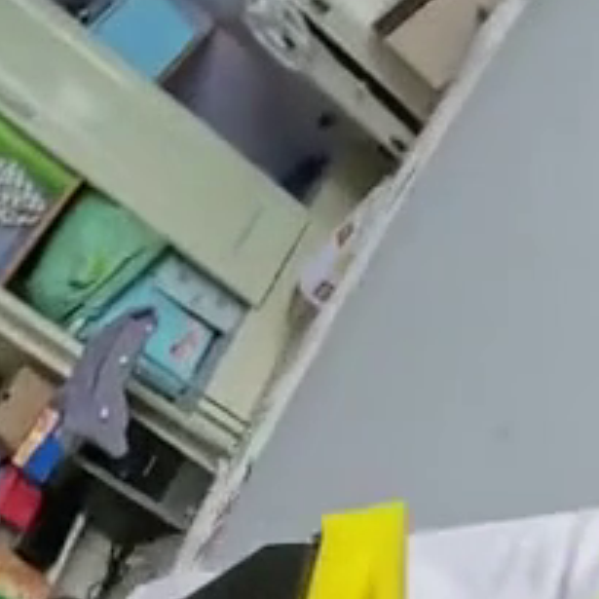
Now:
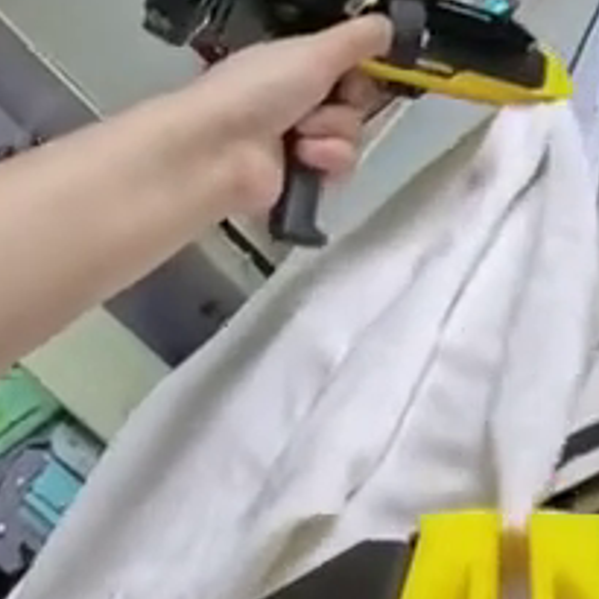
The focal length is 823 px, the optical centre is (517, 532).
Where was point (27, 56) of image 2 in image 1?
out of view
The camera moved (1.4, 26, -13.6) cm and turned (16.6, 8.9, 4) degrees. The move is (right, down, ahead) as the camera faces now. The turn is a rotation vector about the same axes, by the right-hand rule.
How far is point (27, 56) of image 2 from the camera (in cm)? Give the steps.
Match in image 1: out of view, so can't triangulate
Estimated depth ≈ 206.5 cm
